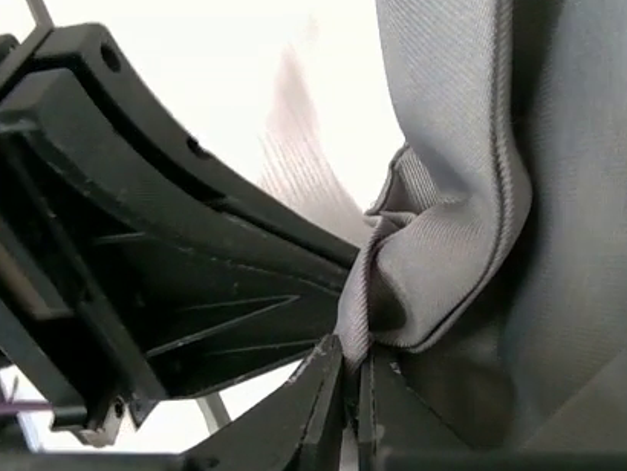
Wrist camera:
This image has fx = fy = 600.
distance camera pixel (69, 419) 19.0 centimeters
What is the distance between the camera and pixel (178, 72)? 31.0 centimeters
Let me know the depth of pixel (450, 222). 13.6 centimeters
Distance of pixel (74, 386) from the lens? 18.6 centimeters
